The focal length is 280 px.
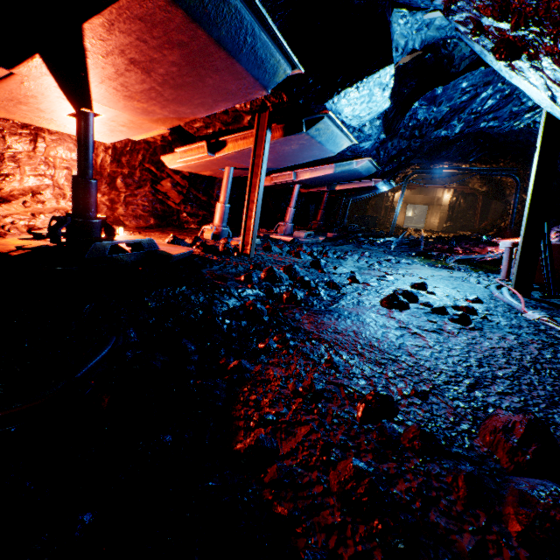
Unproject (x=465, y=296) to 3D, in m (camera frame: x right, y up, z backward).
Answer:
(2.39, -0.21, -3.60)

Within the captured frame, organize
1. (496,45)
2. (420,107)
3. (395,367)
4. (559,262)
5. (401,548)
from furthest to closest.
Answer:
(420,107) > (559,262) > (496,45) > (395,367) > (401,548)

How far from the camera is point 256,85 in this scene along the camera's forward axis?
2.90 m

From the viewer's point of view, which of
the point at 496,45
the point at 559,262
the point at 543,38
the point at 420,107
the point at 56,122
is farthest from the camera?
the point at 420,107

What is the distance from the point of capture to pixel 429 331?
8.06 ft

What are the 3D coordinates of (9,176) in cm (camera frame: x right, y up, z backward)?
(-409, 157, -423)

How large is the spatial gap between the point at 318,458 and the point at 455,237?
13194 mm

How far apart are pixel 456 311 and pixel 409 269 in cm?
267

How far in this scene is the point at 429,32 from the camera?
4.93m

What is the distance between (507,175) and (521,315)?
13.9m

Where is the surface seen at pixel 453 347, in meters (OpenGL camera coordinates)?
(1.34, -0.52, -2.16)

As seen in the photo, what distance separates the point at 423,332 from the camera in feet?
7.90

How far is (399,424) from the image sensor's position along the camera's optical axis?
1.33 metres

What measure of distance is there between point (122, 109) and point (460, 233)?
73.7 feet

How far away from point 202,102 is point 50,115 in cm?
165

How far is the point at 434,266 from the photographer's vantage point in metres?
6.38

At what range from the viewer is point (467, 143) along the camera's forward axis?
39.0ft

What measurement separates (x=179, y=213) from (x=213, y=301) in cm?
578

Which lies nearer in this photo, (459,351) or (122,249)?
(459,351)

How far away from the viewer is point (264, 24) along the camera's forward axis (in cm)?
225

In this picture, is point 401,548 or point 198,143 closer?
point 401,548

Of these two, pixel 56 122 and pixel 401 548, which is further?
pixel 56 122

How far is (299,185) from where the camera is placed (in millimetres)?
8305
